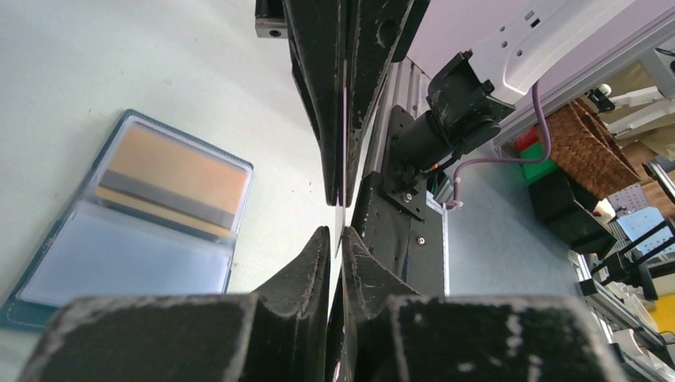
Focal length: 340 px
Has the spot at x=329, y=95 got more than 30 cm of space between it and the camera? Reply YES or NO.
NO
